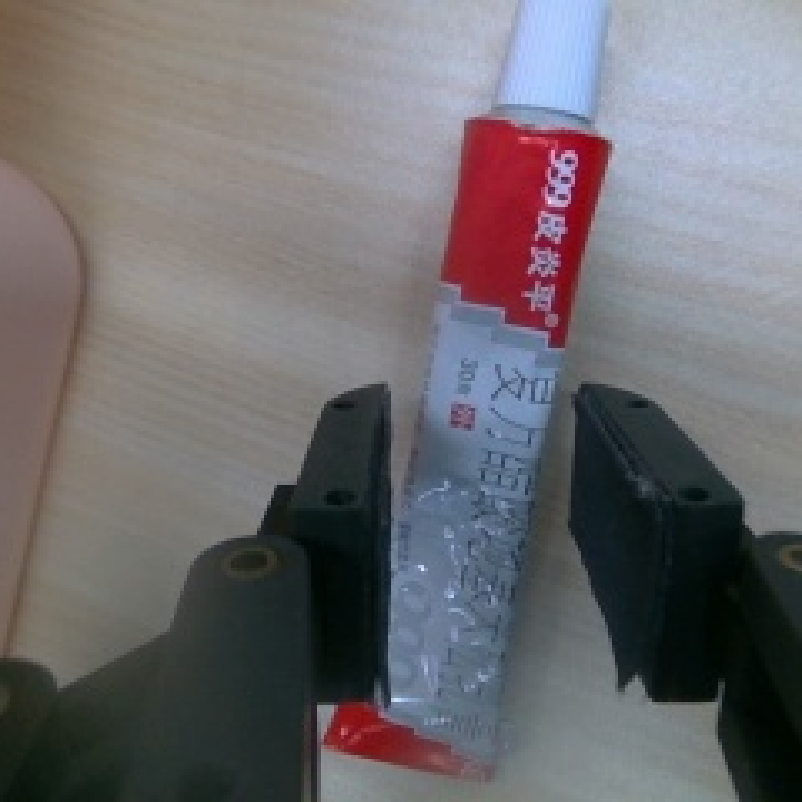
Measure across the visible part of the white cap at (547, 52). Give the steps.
Physical span ≈ 1.3 cm
Edges: (507, 46), (600, 61)
Apparent span = √((600 - 507)² + (61 - 46)²) = 94 px
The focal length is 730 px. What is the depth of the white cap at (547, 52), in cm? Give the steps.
Depth = focal length × physical span / apparent span = 730 × 1.3 / 94 = 10.1 cm
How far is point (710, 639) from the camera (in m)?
0.076
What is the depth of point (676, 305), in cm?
11.9
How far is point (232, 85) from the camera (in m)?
0.122
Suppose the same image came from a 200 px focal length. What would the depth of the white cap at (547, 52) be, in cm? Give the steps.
Depth = focal length × physical span / apparent span = 200 × 1.3 / 94 = 2.8 cm
